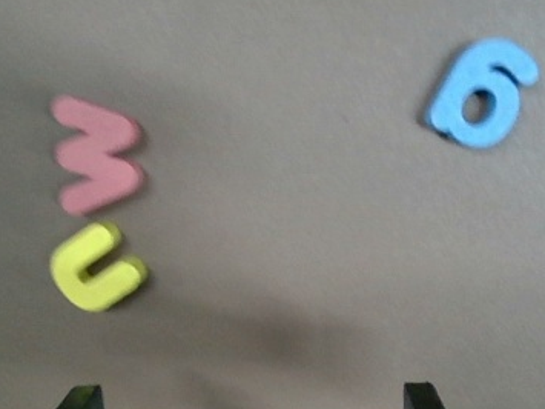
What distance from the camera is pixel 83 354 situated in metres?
0.203

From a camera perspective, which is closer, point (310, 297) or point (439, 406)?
point (439, 406)

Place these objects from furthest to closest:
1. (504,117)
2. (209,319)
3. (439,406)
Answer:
(209,319)
(504,117)
(439,406)

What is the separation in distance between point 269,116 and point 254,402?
0.313 feet

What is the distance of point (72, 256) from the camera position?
190mm

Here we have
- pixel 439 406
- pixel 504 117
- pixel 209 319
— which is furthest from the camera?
pixel 209 319

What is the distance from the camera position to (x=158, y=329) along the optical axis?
200 millimetres

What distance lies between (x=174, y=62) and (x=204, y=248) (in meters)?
0.060

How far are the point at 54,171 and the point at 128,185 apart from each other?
0.091 feet

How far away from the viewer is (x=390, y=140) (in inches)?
7.33

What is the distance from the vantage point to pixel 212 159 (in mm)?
190

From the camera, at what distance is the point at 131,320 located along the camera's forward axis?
0.200 metres

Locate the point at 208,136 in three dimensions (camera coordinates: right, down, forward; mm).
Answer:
(-20, -22, 189)

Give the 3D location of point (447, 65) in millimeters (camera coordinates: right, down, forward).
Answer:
(55, -43, 182)

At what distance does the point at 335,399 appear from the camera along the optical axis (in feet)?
0.656

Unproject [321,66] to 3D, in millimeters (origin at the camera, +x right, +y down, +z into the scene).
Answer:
(15, -43, 184)

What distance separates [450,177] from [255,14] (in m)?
0.080

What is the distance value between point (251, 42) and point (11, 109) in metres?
0.080

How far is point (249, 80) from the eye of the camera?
18.6 centimetres

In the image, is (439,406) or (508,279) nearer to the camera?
(439,406)

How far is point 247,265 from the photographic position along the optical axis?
0.195 meters

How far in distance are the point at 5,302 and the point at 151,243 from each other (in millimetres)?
54

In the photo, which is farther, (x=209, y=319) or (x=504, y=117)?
(x=209, y=319)
